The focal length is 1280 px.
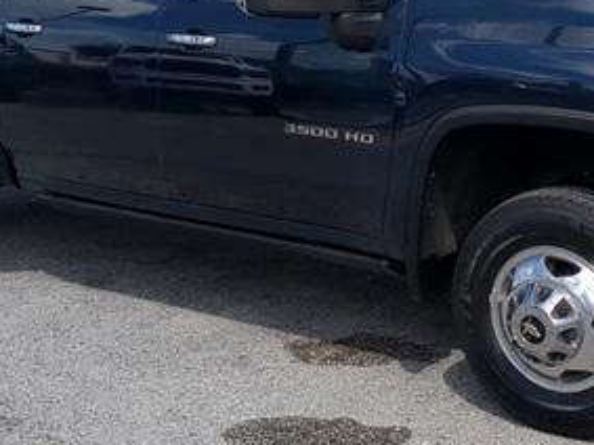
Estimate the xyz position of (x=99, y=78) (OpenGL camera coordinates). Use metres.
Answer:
(-0.81, 0.59, -5.25)

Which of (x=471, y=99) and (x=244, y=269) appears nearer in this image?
(x=471, y=99)

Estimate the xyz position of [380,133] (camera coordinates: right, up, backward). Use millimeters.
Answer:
(288, 306, -4367)

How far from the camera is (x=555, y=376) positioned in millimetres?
4134

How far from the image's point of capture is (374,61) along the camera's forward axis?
4.34 metres

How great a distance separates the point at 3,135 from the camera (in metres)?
5.77

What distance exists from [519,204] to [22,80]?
2472 millimetres

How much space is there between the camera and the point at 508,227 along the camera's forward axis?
410 centimetres

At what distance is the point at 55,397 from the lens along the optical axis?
473 centimetres

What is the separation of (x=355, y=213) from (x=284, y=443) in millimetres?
854

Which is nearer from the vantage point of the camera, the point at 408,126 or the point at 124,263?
the point at 408,126

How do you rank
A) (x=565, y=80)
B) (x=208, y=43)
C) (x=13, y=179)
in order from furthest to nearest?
1. (x=13, y=179)
2. (x=208, y=43)
3. (x=565, y=80)

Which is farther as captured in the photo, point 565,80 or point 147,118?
point 147,118

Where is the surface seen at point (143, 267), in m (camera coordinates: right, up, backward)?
(-0.76, -0.22, -6.45)

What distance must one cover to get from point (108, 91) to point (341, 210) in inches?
48.0

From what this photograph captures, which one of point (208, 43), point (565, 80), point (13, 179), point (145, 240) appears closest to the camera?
point (565, 80)

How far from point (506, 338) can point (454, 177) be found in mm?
590

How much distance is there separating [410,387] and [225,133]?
3.84ft

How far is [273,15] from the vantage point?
4.40 m

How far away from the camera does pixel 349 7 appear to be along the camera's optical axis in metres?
4.26

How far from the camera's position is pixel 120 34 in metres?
5.16

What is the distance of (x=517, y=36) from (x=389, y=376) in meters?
1.46

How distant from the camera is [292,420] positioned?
442 cm
